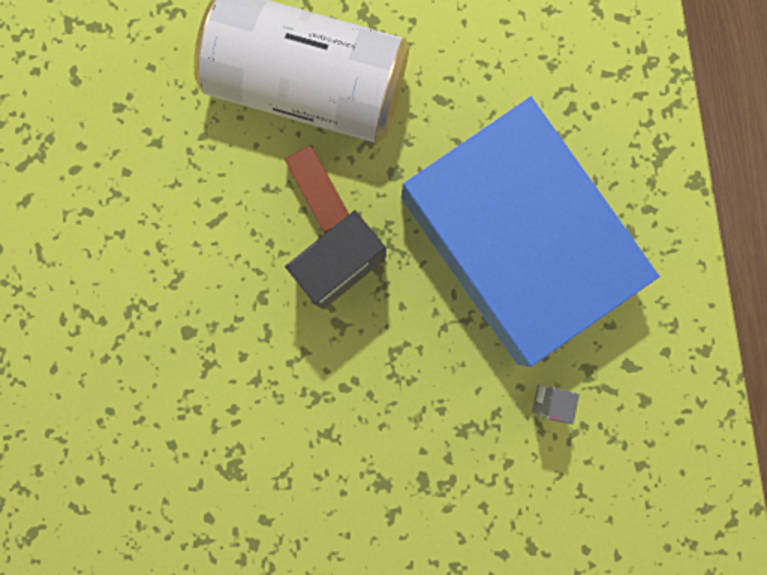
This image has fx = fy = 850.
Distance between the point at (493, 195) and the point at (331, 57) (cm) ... 13cm
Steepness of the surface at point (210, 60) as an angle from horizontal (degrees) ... 36°
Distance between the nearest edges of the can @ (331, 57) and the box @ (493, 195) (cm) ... 3cm
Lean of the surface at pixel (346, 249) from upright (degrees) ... 90°
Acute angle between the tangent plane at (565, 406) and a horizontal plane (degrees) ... 0°
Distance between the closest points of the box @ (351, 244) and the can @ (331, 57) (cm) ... 5cm
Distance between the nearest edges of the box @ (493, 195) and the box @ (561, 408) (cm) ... 2cm
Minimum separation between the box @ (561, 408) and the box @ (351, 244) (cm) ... 13cm
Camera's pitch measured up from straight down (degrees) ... 4°
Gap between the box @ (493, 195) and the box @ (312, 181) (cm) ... 4cm
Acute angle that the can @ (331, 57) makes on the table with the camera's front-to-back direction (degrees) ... 74°
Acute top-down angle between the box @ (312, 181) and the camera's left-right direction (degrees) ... 61°
